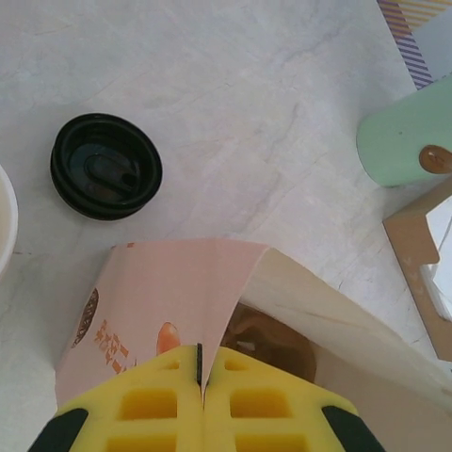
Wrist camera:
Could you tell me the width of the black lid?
approx. 0.087 m

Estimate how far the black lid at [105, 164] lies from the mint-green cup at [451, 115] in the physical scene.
approx. 0.347 m

